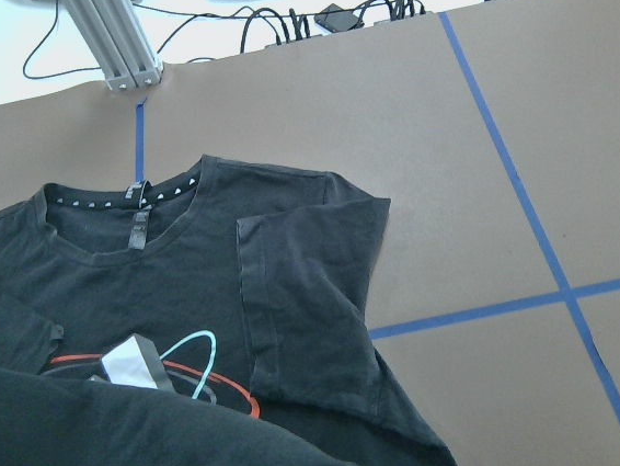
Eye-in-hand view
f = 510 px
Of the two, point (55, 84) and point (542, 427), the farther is point (55, 84).
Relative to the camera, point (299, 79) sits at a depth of sixty-three centimetres.
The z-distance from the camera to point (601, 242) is forty-eight centimetres.
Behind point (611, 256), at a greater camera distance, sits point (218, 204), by seven centimetres.
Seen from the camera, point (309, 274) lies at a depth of forty-eight centimetres.
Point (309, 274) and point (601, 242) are twenty-eight centimetres apart.
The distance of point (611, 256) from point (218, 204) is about thirty-nine centimetres.
